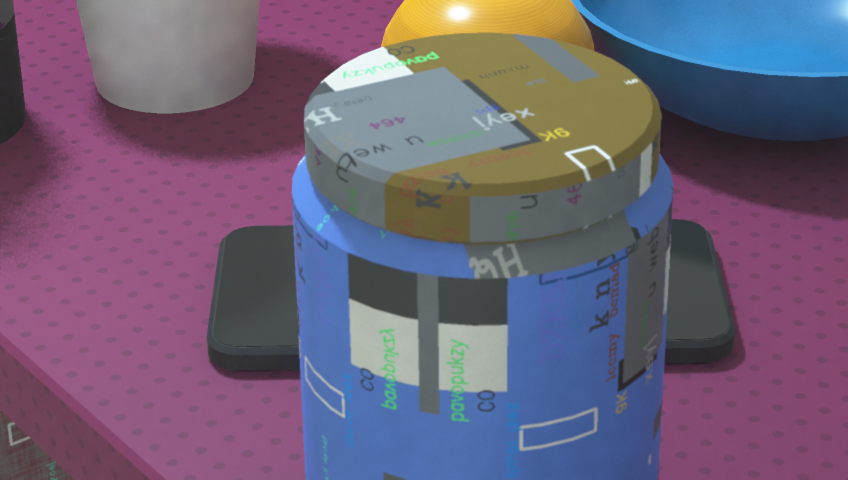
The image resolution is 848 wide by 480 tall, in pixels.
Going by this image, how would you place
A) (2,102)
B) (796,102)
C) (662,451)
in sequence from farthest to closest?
(2,102) → (796,102) → (662,451)

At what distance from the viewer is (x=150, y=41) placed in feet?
2.428

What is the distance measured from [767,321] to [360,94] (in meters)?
0.189

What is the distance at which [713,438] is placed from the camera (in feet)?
1.915

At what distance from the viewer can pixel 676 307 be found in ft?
2.055

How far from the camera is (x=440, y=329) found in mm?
471

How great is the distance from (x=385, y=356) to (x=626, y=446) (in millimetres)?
64

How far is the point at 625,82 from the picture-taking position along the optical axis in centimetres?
50.0

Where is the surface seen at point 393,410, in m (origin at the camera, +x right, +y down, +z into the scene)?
(-0.007, 0.038, 0.487)

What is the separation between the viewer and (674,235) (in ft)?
2.174

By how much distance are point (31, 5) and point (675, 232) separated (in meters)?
0.302

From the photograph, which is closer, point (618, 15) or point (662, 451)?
point (662, 451)

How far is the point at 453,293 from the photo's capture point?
0.466 meters

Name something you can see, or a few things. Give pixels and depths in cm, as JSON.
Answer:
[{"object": "jar", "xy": [482, 264], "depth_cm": 46.4}]

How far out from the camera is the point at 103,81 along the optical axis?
763 millimetres

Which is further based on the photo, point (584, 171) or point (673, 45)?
point (673, 45)

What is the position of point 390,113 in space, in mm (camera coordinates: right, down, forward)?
(-8, -28, 488)

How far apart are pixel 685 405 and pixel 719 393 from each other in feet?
0.038
